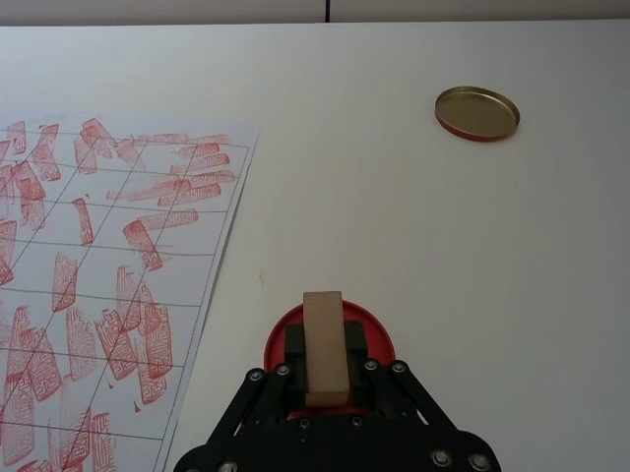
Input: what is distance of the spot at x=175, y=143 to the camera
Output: 28.7 centimetres
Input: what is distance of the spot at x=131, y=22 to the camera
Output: 38.9 centimetres
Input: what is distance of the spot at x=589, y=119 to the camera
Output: 30.9 centimetres
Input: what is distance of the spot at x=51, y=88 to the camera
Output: 31.9 centimetres
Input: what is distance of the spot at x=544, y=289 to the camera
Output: 22.5 centimetres
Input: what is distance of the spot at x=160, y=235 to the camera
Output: 24.2 centimetres
